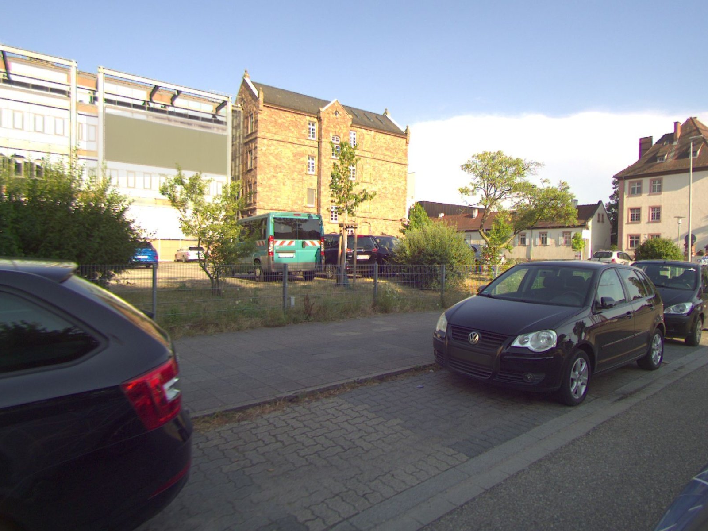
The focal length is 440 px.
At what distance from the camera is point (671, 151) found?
5421 cm

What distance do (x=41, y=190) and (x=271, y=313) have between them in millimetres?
4433

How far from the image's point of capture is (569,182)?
16.8m

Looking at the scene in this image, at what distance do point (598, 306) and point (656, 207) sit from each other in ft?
199

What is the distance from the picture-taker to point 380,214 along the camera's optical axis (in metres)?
58.7

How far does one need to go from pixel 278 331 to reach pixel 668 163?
60929mm

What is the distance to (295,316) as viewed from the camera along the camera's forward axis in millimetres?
8820

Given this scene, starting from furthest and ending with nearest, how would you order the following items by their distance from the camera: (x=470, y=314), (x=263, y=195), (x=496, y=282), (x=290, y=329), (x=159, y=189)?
1. (x=263, y=195)
2. (x=159, y=189)
3. (x=290, y=329)
4. (x=496, y=282)
5. (x=470, y=314)

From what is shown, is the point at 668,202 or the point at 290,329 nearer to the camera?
the point at 290,329

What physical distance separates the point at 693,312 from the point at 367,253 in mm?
9854

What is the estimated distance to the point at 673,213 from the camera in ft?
172

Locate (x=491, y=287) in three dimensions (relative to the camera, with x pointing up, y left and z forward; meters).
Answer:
(-0.29, -1.85, 5.90)

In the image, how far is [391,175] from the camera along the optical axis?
196 ft

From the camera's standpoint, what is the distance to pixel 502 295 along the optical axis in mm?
5384

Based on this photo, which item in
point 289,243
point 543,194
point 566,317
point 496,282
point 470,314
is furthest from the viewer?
point 543,194

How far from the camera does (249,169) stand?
50.1m

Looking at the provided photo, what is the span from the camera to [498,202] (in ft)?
49.5

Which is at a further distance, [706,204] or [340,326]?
[706,204]

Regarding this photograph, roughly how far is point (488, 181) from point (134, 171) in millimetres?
35102

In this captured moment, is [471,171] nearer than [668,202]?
Yes

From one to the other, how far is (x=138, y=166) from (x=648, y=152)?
60.3m

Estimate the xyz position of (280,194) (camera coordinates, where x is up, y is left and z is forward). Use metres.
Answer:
(7.75, 8.48, 50.22)

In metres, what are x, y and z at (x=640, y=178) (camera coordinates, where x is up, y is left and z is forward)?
(10.58, -36.16, 55.28)
